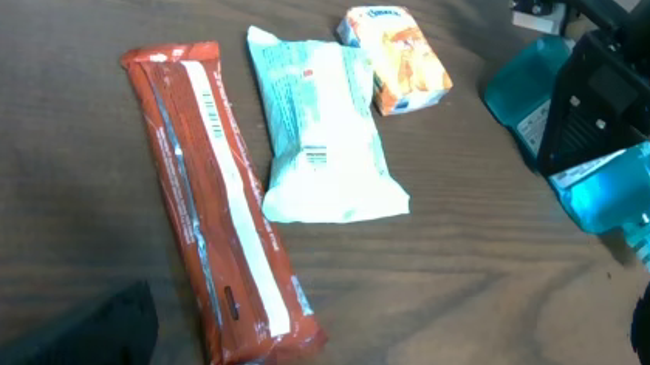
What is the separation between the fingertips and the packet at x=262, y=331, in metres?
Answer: 0.135
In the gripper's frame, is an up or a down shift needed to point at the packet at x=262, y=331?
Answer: down
